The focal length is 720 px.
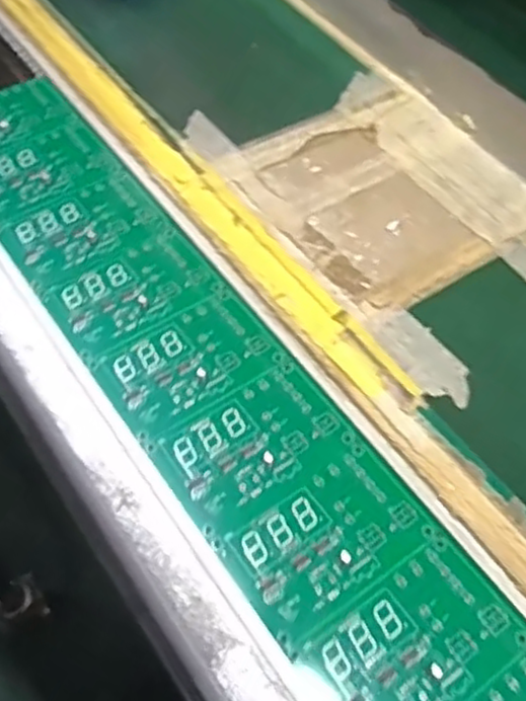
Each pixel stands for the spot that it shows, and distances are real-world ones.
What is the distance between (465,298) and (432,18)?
83.50 inches

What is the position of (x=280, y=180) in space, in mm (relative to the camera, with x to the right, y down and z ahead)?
(14, -142, 603)

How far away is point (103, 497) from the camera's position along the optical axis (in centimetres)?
43.1

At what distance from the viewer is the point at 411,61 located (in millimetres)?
667

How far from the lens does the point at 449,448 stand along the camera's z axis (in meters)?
0.466

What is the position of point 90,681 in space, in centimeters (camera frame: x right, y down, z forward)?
(-25.1, 48.2, 102.5)

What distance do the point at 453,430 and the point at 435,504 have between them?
54mm

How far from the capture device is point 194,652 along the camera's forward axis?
38.8 centimetres

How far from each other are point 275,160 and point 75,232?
0.183m

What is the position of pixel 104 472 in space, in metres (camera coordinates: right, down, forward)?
(-0.099, 0.076, 0.442)

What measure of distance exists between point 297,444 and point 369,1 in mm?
448

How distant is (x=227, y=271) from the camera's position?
549 millimetres

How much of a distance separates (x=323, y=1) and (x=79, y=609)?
866mm

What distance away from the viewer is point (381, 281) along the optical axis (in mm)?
553

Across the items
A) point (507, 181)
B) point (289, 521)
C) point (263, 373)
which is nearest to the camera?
point (289, 521)

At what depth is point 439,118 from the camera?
669mm

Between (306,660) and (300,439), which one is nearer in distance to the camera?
(306,660)

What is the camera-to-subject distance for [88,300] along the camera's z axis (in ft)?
1.741

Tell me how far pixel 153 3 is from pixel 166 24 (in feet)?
0.125

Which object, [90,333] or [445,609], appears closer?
[445,609]

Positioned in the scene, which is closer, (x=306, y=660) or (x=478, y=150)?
(x=306, y=660)

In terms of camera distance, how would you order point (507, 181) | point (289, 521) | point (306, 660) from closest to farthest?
point (306, 660)
point (289, 521)
point (507, 181)

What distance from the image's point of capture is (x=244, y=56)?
70.6 cm
